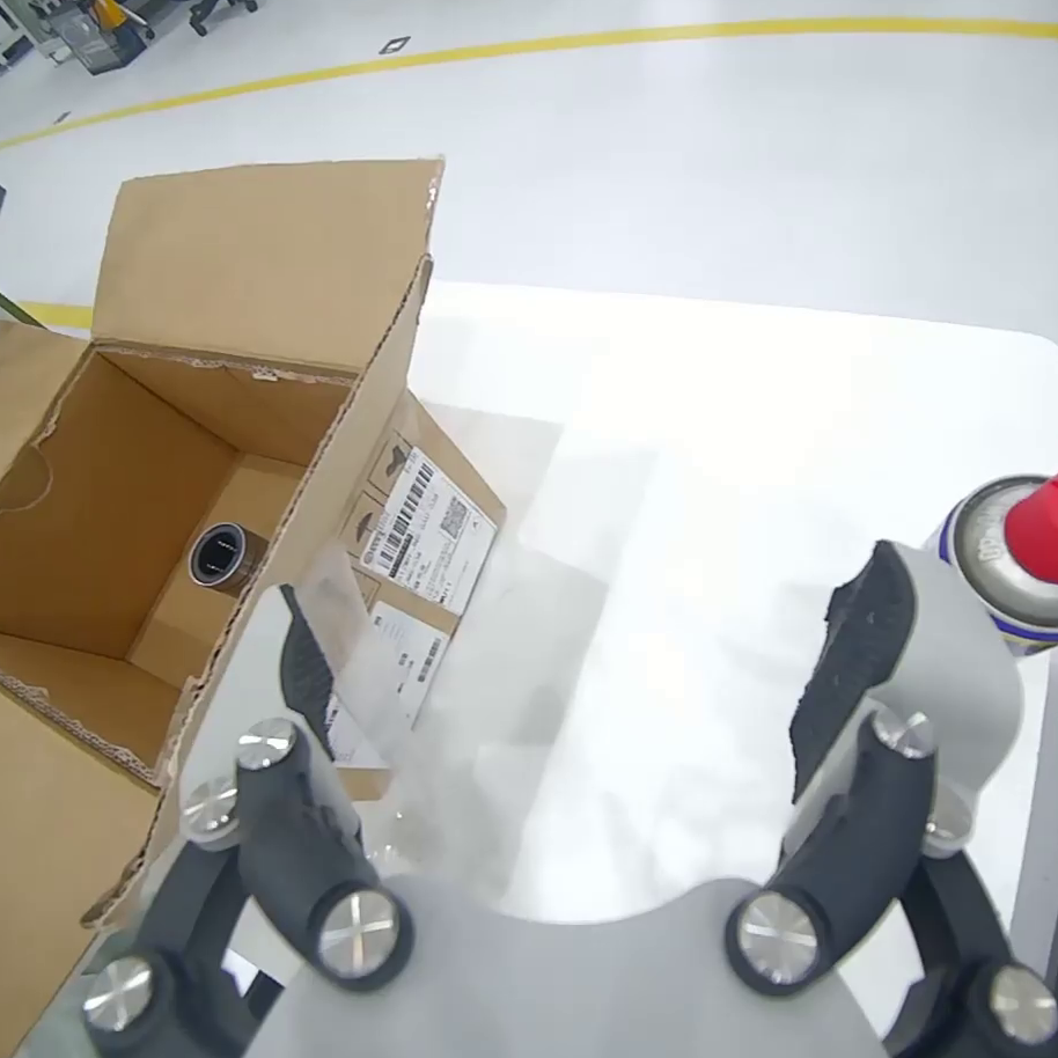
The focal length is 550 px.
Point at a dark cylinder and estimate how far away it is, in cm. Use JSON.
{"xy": [226, 553], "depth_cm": 41.1}
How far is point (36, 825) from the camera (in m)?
0.243
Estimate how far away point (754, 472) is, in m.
0.405
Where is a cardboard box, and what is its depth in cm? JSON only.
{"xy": [236, 380], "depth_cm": 36.9}
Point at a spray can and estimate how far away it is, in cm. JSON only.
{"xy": [1044, 550], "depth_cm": 17.6}
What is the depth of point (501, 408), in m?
0.492
